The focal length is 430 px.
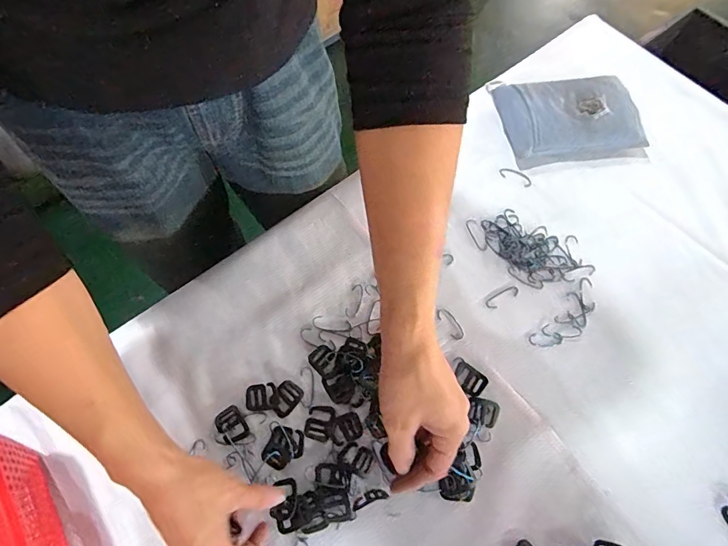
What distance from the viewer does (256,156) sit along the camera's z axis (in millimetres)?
459

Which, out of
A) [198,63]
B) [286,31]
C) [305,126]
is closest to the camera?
[198,63]

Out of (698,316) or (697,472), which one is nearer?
(697,472)

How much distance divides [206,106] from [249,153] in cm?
9.3

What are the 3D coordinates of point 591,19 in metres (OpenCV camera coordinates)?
(0.333, -0.372, 0.676)

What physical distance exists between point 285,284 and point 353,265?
7.8 centimetres

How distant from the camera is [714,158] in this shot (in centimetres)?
58.3

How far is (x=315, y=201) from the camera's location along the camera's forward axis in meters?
0.505

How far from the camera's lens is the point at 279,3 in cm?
35.0

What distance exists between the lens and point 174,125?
367 millimetres

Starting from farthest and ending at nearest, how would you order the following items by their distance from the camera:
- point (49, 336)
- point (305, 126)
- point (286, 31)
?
point (305, 126), point (286, 31), point (49, 336)

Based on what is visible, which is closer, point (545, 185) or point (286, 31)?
point (286, 31)

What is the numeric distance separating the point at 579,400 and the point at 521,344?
0.074 meters

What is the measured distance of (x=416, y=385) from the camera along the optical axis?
277 millimetres

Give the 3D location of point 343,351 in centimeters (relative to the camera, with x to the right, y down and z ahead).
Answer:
(-2.1, 8.0, 42.9)

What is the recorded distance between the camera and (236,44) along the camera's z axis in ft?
1.093

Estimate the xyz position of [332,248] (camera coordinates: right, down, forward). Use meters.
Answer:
(-0.037, -0.027, 0.484)

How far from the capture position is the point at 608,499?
1.274 ft

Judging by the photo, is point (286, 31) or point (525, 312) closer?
point (286, 31)

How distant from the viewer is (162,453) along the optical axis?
272mm

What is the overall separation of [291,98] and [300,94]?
14mm

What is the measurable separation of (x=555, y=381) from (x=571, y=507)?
11.3 centimetres

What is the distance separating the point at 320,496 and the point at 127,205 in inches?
13.61
